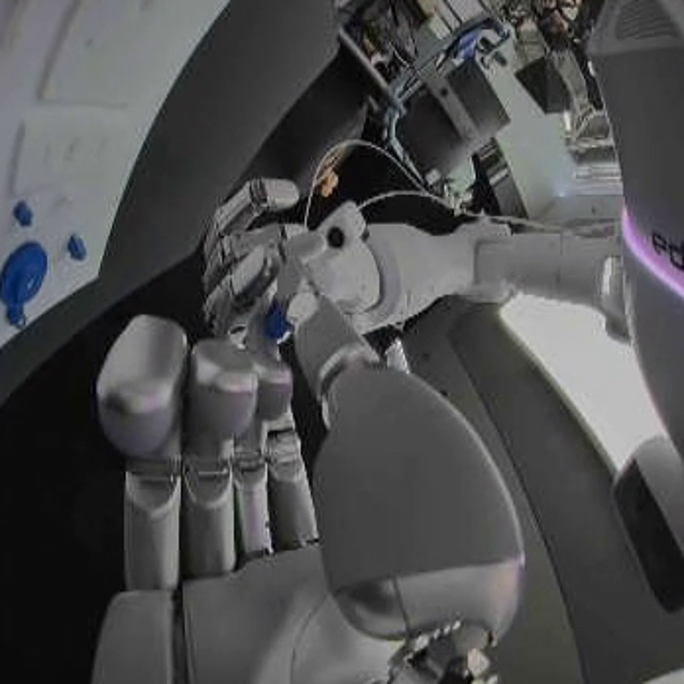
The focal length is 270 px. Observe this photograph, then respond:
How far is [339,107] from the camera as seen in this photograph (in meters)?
1.213

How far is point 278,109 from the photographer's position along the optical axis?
21.60 inches

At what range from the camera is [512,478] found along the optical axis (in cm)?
152.3

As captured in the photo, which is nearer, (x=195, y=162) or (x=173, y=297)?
(x=195, y=162)

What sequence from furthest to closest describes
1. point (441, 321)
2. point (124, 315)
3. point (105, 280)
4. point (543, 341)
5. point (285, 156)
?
1. point (441, 321)
2. point (543, 341)
3. point (285, 156)
4. point (124, 315)
5. point (105, 280)

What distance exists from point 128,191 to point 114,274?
151mm

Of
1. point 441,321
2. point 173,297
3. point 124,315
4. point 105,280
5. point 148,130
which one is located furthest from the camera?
point 441,321

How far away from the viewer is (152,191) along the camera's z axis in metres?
0.334

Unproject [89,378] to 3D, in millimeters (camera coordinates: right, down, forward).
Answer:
(-728, 55, 548)

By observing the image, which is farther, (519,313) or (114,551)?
(519,313)

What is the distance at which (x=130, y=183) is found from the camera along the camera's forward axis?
0.878 ft

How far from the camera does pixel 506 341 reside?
215.8 centimetres

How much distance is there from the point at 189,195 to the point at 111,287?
8.60 inches

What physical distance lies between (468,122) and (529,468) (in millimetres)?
1676

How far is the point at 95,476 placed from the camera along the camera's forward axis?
1.494 ft

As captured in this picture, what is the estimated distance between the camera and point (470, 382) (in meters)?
2.231

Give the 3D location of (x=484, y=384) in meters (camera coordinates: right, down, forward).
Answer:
(1.226, 0.256, 2.101)

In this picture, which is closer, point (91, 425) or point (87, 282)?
point (87, 282)

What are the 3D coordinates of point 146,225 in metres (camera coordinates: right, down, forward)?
(-0.335, -0.179, 0.377)

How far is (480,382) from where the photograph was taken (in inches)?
84.44

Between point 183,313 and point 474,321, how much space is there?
2547mm

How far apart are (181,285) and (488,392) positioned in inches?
87.95

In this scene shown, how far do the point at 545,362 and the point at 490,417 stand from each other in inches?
22.63
